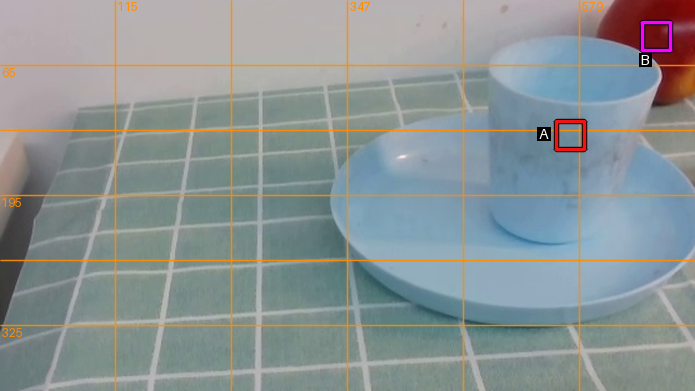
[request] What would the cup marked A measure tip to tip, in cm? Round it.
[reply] approximately 9 cm
